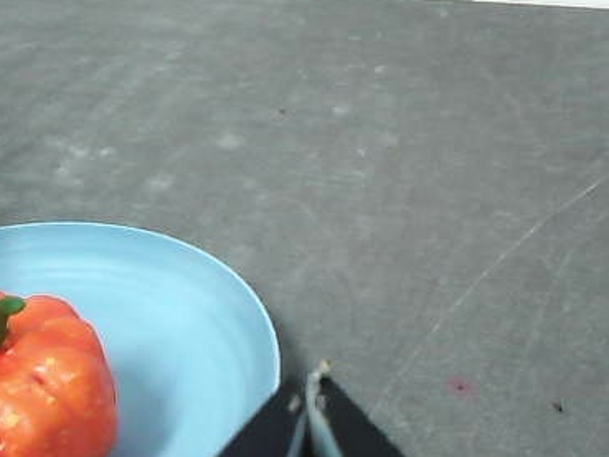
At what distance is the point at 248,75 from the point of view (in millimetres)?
566

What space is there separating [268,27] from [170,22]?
0.088m

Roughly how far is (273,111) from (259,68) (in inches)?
3.09

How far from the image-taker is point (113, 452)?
26.3 centimetres

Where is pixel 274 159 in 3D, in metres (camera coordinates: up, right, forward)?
(0.042, -0.018, 0.453)

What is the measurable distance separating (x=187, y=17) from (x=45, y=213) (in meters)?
0.332

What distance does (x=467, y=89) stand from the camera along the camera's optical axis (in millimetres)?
541

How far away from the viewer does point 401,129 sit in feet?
1.594

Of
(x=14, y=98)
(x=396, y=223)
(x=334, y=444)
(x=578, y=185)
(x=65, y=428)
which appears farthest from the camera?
(x=14, y=98)

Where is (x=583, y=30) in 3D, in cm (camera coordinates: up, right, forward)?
(17.1, 24.0, 64.8)

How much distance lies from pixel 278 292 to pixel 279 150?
0.141 meters

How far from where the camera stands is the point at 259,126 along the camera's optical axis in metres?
0.491

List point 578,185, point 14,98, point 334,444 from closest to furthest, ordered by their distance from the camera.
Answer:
point 334,444 → point 578,185 → point 14,98

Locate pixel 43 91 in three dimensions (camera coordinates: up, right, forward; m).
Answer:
(0.098, -0.186, 0.537)

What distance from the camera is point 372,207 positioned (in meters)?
0.406

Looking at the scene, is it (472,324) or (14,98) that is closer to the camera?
(472,324)

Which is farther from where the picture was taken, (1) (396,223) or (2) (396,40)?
(2) (396,40)

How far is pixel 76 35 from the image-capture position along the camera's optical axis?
636 mm

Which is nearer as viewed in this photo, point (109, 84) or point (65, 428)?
point (65, 428)

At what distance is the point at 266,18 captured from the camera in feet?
2.224

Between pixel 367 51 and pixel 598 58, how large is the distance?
0.596ft

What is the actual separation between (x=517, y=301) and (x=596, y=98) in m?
0.251

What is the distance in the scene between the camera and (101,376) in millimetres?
235
